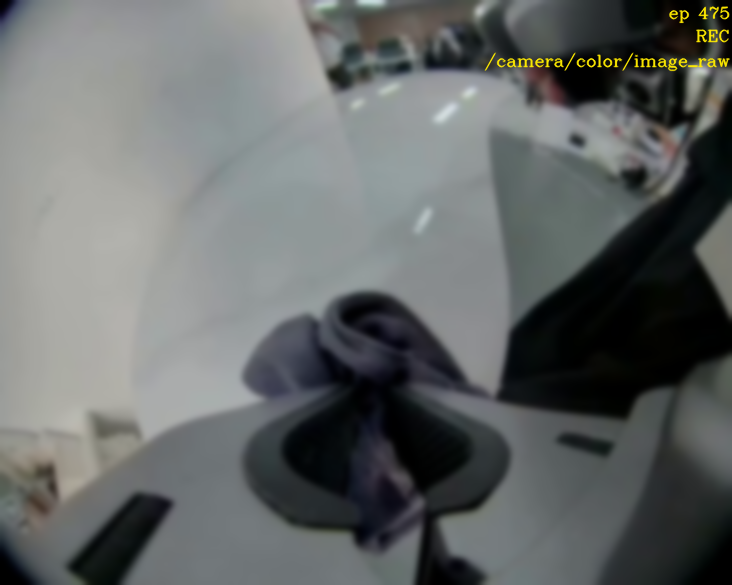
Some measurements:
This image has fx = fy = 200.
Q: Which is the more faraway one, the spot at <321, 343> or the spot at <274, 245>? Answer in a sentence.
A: The spot at <274, 245> is deeper.
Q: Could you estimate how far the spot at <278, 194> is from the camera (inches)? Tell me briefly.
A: Approximately 8.6 inches.
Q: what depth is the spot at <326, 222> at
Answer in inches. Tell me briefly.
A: Approximately 7.3 inches.
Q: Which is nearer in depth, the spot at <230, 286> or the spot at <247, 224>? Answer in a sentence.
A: It looks like the spot at <230, 286> is nearer.
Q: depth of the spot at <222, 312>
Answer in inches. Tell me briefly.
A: Roughly 6.3 inches from the viewpoint.
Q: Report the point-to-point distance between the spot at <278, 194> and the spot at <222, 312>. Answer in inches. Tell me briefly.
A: roughly 6.1 inches
